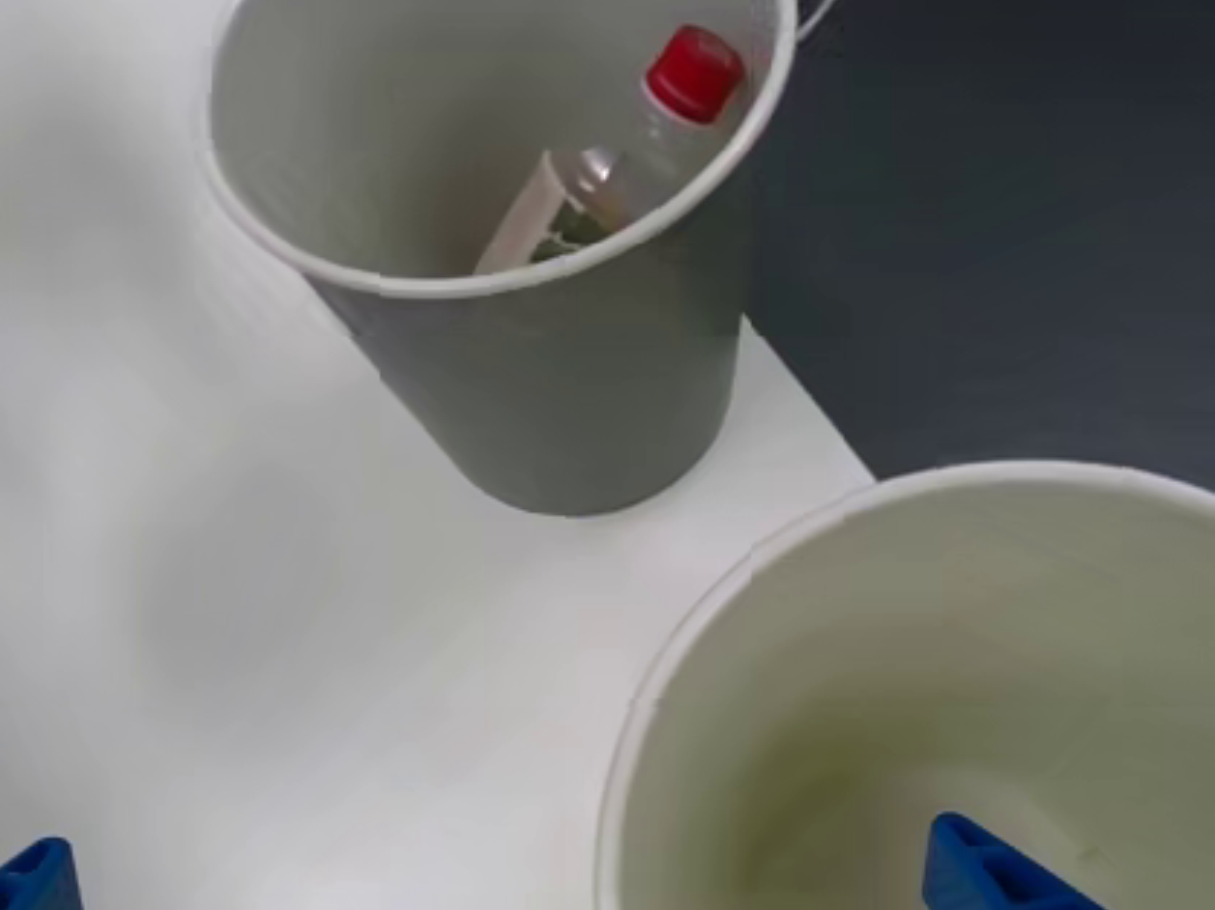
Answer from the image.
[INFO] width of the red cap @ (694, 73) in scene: 0.030 m
